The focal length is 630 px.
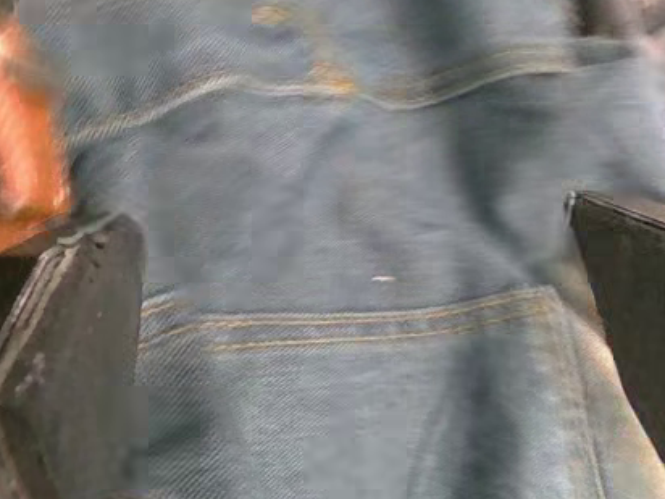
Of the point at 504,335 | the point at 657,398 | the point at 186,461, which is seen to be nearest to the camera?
the point at 657,398

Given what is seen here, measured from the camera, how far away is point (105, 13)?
0.154 metres

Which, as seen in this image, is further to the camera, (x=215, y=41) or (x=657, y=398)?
(x=215, y=41)

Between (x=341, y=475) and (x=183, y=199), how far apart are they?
7.5cm

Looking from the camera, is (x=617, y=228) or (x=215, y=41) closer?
(x=617, y=228)

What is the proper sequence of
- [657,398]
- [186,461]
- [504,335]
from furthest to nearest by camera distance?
[504,335], [186,461], [657,398]

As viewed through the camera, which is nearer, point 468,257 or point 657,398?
point 657,398

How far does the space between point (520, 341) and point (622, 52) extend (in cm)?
10.0

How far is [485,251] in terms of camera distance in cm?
19.4

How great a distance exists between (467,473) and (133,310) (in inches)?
4.35

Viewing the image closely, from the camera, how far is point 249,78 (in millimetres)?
169

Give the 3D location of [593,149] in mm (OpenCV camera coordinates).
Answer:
(83, -32, 203)

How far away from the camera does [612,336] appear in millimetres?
98

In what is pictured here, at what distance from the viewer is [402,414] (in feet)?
0.547

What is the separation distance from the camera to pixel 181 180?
14.5 cm

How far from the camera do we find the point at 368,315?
0.168m

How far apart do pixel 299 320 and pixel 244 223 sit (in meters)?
0.027

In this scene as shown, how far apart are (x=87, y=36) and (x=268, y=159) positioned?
0.054 meters

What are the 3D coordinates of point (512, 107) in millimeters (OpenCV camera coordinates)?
(58, -46, 204)

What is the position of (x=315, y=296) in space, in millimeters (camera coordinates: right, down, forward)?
(-4, 12, 160)

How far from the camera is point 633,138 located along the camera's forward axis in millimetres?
204

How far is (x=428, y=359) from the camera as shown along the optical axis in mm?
174

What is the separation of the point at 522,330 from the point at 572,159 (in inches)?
2.31
